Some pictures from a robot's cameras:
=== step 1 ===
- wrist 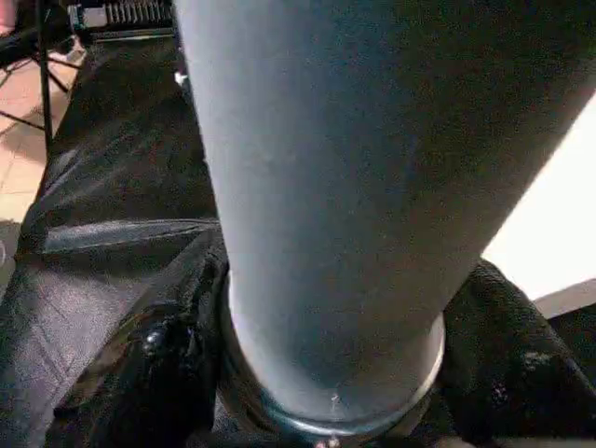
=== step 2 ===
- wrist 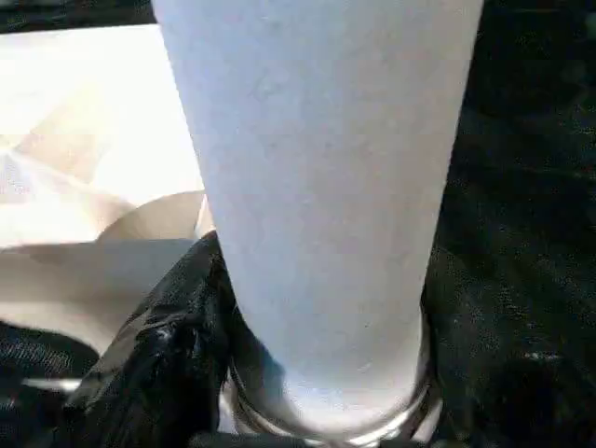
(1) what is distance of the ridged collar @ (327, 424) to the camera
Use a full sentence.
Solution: Measured from the camera, the ridged collar @ (327, 424) is 87 mm away.
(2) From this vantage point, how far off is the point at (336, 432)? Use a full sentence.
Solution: The camera sees the point at (336, 432) at a depth of 88 mm.
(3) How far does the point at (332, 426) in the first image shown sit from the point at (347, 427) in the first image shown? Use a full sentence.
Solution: The point at (332, 426) in the first image shown lies at a distance from the point at (347, 427) in the first image shown of about 3 mm.
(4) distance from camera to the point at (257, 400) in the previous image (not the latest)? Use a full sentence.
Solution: The distance between the lens and the point at (257, 400) in the previous image (not the latest) is 85 mm.
